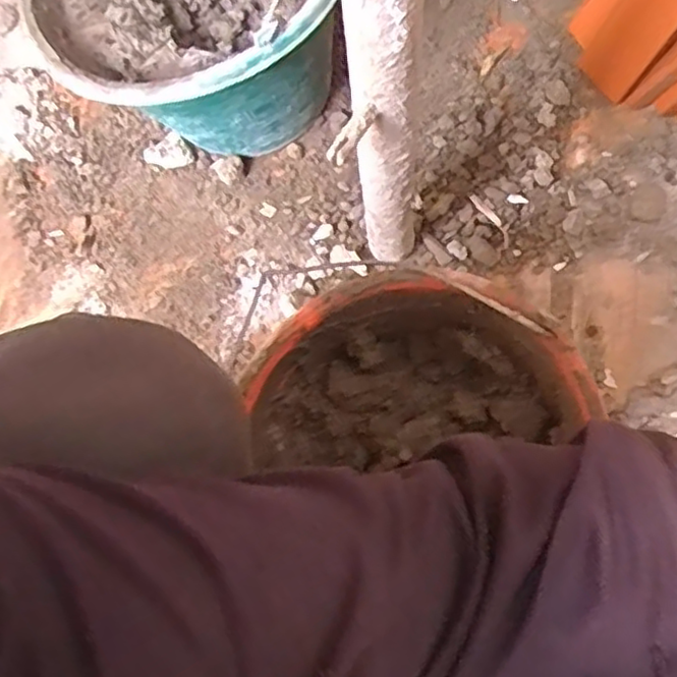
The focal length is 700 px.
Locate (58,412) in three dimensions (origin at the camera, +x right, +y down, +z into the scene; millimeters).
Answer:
(-82, 21, 223)

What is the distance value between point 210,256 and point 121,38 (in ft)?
0.683

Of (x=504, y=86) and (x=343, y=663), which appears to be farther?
(x=504, y=86)

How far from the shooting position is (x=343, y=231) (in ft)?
2.221

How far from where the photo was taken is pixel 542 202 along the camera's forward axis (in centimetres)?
64.6

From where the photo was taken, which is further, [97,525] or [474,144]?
[474,144]

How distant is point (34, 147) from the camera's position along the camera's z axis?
2.468 feet

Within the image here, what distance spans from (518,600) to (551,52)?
64.5 cm

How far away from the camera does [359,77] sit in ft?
1.282

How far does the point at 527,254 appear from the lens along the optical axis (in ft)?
2.108

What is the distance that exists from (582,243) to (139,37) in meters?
0.430

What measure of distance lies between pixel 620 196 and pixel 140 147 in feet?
1.604

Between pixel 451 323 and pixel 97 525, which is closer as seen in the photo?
pixel 97 525

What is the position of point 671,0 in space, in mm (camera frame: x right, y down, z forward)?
(293, -299, 563)

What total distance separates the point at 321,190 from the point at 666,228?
0.336 m

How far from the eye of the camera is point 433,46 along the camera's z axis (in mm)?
712

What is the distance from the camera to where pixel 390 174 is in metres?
0.491

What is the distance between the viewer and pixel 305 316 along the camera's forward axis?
1.526 feet

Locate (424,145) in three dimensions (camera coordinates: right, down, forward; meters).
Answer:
(0.087, -0.195, 0.683)

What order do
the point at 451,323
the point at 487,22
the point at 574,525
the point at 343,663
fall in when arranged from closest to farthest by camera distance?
the point at 343,663 < the point at 574,525 < the point at 451,323 < the point at 487,22

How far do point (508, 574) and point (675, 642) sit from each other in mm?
57

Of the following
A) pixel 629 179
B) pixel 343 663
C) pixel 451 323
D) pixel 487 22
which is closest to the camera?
pixel 343 663

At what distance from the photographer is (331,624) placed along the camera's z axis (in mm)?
177
